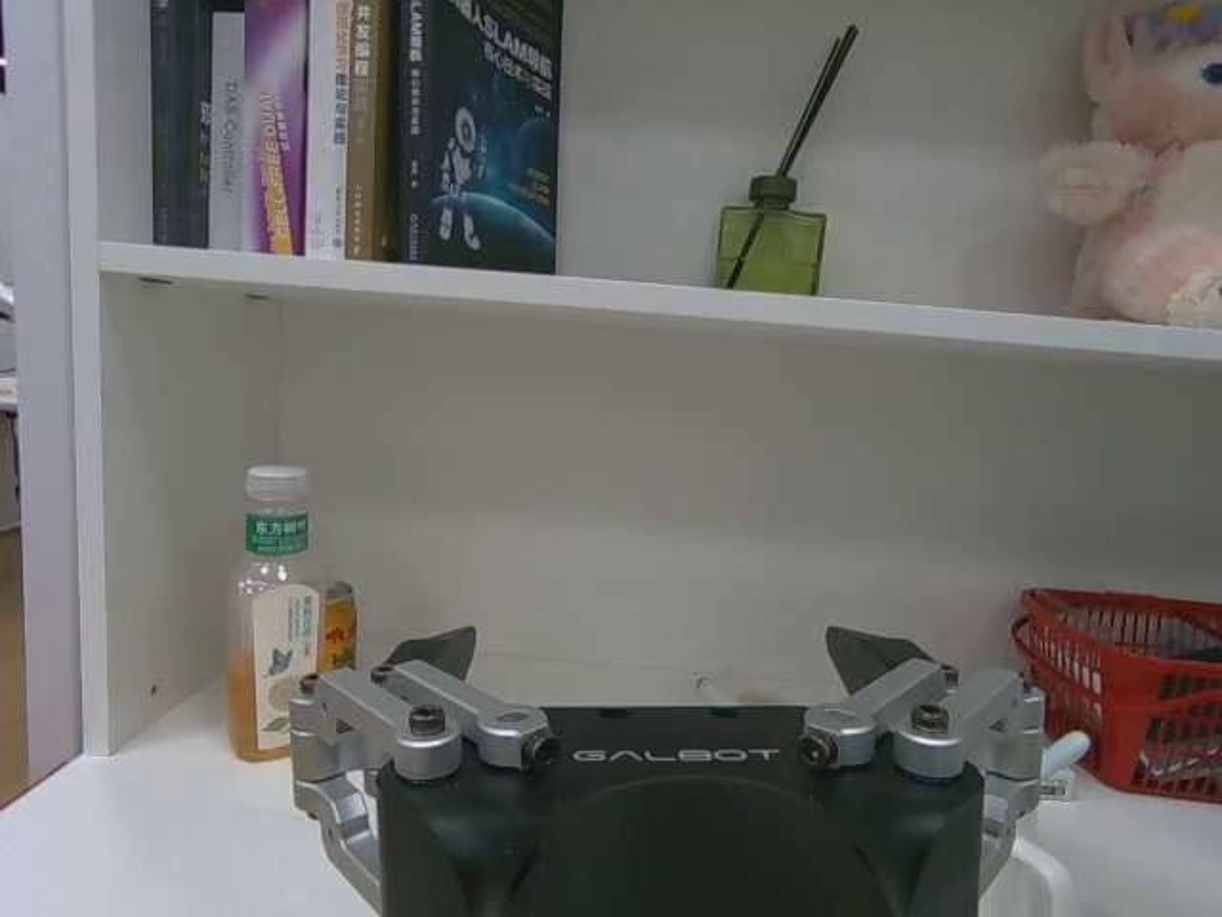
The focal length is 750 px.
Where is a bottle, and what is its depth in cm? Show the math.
Location: (273, 597)
Edges: (262, 758), (288, 467)
Apparent size = √((288 - 262)² + (758 - 467)²) = 292 px
Physical size ≈ 20.3 cm
Distance = focal length × physical size / apparent size = 750 × 20.3 / 292 = 52.1 cm
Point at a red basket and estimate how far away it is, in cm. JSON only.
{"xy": [1104, 654], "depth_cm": 55.3}
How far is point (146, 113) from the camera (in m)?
0.49
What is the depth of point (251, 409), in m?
0.66
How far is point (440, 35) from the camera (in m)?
0.50
